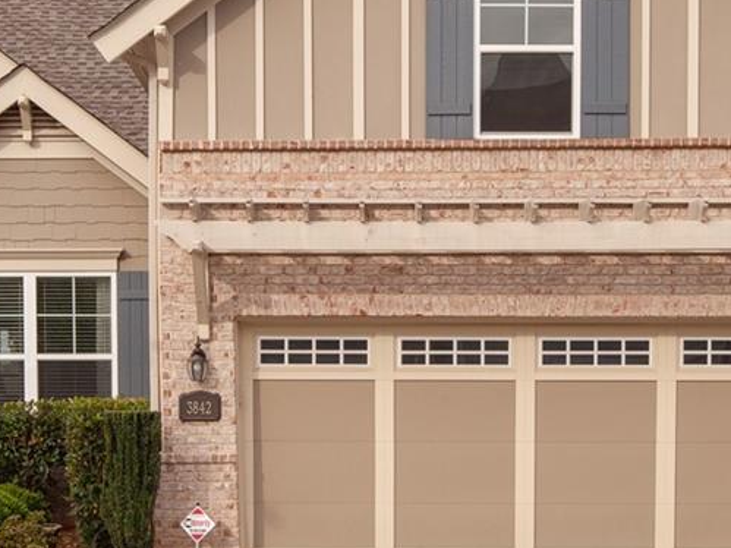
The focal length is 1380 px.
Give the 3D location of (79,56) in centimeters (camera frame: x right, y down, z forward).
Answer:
(-371, -282, 1757)

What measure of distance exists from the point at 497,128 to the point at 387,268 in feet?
5.61

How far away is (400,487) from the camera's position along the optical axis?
44.6ft

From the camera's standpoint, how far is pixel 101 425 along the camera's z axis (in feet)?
42.4

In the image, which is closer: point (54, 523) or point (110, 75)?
point (54, 523)

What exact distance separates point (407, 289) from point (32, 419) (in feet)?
13.6

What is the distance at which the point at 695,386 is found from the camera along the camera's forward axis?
13.7m

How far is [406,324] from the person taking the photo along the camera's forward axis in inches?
533

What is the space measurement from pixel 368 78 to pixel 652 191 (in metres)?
2.89

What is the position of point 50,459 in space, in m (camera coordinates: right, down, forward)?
(-3.24, 1.90, 14.09)

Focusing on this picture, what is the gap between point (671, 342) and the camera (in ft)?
44.8

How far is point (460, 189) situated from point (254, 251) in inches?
80.8

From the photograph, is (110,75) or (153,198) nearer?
(153,198)

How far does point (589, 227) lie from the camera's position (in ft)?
42.6

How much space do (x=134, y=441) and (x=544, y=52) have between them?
536 centimetres

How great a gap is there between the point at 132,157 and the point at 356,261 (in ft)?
9.83

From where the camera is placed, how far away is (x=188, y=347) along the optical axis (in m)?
13.3

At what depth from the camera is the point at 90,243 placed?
15.2 meters

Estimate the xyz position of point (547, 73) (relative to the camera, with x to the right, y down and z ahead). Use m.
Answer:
(1.74, -1.92, 13.23)

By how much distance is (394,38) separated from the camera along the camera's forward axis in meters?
13.1
